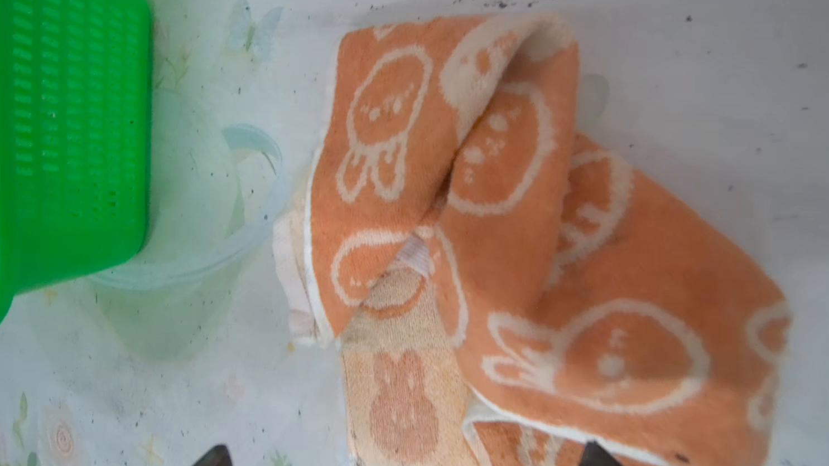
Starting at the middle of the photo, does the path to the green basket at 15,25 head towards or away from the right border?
away from

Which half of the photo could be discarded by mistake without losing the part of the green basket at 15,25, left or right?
right

